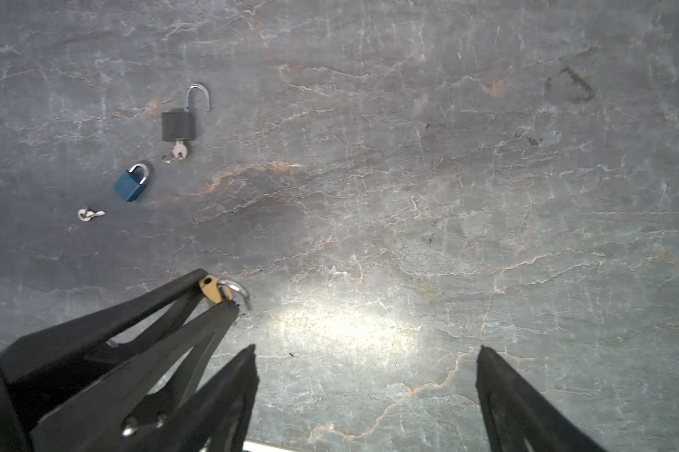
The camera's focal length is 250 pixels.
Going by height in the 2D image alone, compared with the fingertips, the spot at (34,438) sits lower.
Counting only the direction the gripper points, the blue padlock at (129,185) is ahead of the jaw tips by 21.3 centimetres.
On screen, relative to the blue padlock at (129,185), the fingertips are lower.
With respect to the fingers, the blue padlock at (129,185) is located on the left.
